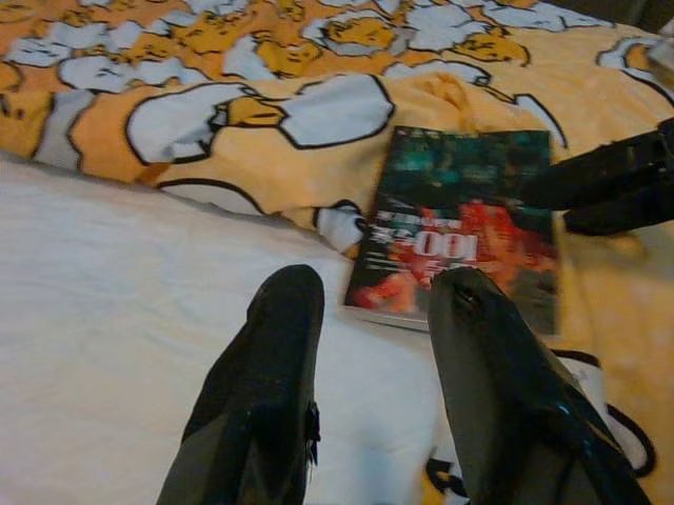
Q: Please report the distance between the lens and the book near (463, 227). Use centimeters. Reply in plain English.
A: The estimated depth of the book near (463, 227) from the camera is 32.4 cm.
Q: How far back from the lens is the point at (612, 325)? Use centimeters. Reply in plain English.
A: From the viewpoint of this photo, the point at (612, 325) is 27.6 cm away.
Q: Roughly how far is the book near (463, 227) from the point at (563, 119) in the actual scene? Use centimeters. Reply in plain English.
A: In the real scene, the book near (463, 227) and the point at (563, 119) are separated by 25.5 cm, point to point.
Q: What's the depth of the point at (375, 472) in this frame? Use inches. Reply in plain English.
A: In camera coordinates, the point at (375, 472) has a depth of 9.6 in.
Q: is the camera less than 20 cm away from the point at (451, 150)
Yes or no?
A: No
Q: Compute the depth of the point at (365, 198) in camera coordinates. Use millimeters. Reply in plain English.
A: Measured from the camera, the point at (365, 198) is 359 mm away.
